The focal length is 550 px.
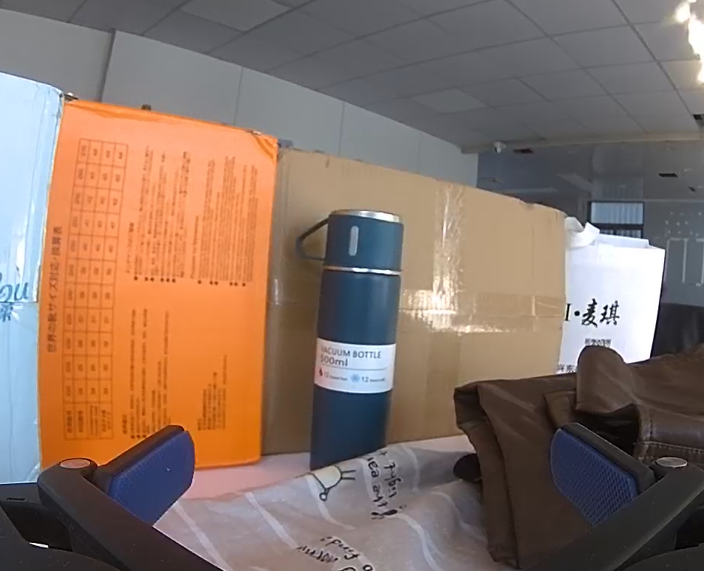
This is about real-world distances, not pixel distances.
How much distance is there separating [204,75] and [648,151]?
4.414 meters

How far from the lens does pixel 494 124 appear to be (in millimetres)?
5306

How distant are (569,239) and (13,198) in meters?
0.669

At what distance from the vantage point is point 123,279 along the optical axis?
15.62 inches

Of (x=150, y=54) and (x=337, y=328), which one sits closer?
(x=337, y=328)

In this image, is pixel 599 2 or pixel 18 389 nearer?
pixel 18 389

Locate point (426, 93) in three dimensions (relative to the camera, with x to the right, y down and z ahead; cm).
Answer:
(65.4, -172.0, 469.4)

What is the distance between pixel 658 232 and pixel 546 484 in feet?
20.545

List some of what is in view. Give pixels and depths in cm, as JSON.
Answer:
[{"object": "blue vacuum bottle", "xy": [354, 341], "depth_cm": 43.7}, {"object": "orange box", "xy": [158, 290], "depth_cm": 41.3}, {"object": "sheet", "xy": [298, 518], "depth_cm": 33.8}, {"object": "cardboard box", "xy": [445, 305], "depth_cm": 58.4}]

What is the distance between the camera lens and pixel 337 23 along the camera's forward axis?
352.3cm

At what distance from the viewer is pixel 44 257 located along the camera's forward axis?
0.359 m

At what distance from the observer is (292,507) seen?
0.346 meters

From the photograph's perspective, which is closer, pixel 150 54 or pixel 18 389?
pixel 18 389

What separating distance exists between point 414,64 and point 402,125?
1442 millimetres

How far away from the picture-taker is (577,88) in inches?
160.38

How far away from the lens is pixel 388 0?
10.291 ft

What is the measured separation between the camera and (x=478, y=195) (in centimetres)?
60.4

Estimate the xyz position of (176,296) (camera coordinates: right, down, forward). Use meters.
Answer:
(-0.139, 0.009, 0.422)
